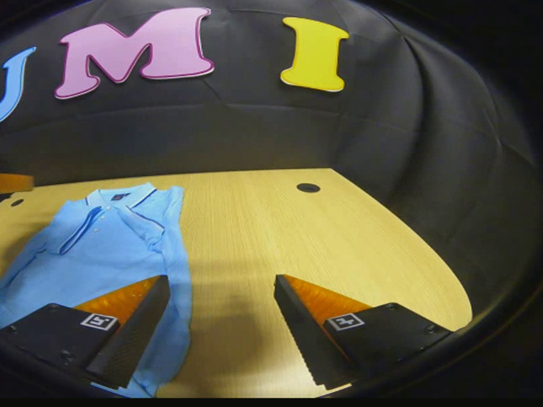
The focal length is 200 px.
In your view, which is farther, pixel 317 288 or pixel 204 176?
pixel 204 176

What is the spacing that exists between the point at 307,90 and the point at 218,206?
0.400 m

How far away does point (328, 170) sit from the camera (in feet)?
2.150

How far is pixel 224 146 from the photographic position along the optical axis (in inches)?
20.20

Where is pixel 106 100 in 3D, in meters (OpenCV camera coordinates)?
(-0.363, -0.291, 0.283)

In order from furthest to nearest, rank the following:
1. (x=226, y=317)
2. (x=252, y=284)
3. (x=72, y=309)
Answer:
(x=252, y=284) → (x=226, y=317) → (x=72, y=309)

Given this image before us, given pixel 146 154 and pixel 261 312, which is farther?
pixel 146 154

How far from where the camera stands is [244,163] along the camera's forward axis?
1.883 feet

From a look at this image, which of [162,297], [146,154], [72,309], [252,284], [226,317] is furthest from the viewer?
[146,154]

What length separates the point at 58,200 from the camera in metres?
0.320

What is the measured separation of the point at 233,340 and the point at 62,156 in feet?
2.272

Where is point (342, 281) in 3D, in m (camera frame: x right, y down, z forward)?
(0.102, 0.115, 0.238)

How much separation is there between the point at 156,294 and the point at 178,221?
0.249 m

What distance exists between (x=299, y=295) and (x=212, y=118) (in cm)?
46.8

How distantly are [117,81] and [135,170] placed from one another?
316 millimetres

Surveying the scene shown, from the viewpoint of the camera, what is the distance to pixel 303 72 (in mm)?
382

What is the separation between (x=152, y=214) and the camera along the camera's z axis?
0.328m

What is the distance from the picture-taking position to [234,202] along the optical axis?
0.412 meters

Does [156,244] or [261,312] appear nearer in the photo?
[261,312]

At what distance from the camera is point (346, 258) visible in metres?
0.281

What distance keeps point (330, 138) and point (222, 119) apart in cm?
33.1

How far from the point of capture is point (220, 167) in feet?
1.846

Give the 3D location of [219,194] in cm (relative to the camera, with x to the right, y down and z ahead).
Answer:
(-11.5, -2.4, 44.1)
